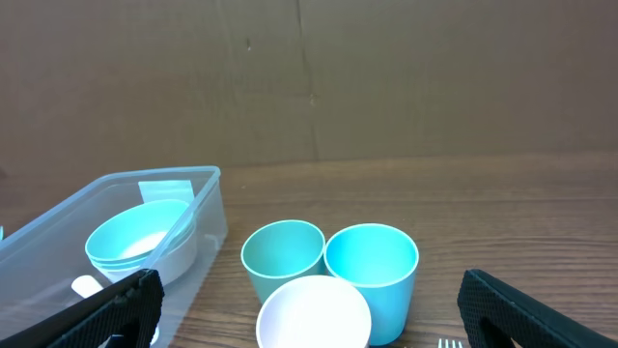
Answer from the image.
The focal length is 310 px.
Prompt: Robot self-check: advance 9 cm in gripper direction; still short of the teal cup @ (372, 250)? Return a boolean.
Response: True

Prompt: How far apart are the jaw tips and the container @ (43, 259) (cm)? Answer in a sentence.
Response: I estimate 39.5 cm.

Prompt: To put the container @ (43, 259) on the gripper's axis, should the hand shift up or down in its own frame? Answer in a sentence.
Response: It's down in the gripper's frame.

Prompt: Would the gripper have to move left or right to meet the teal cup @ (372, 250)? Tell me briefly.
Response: right

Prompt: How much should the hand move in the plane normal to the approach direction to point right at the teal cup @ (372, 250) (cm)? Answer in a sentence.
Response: Shift 6.0 cm right and 11.6 cm down.

